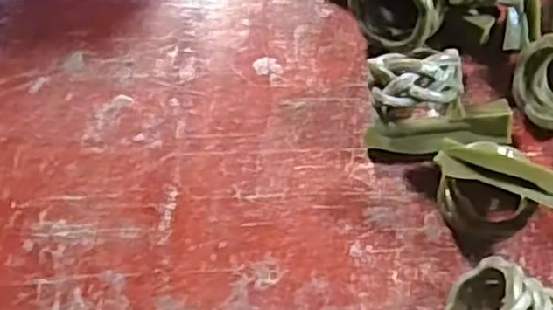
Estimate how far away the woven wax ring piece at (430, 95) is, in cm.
17.8
